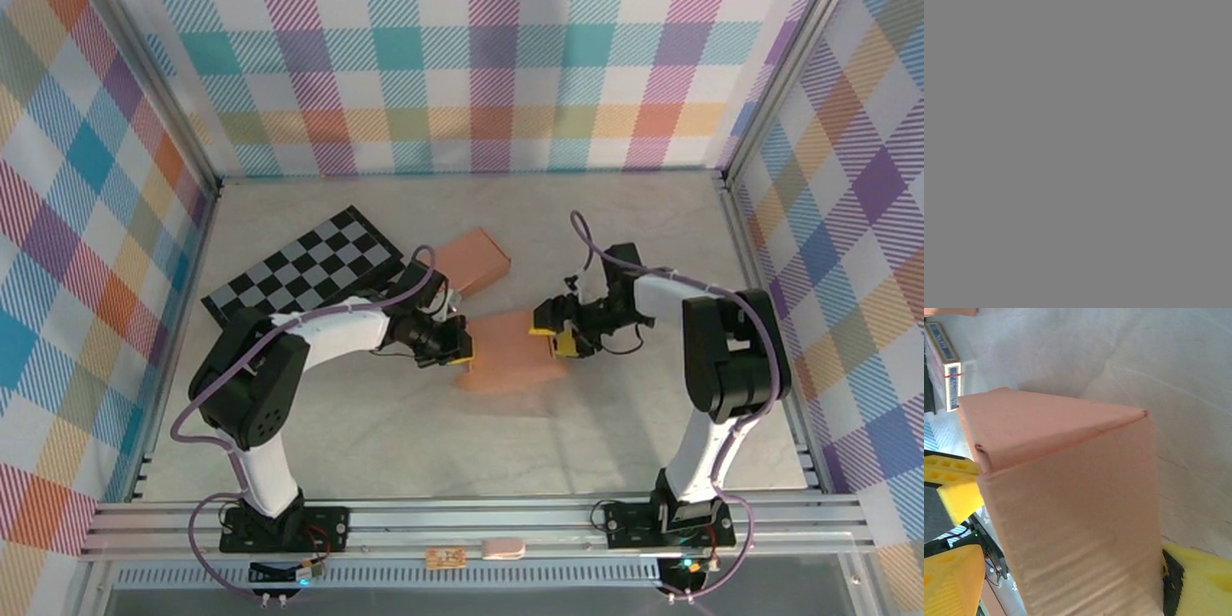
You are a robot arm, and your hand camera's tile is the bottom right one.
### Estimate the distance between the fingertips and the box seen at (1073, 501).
40 millimeters

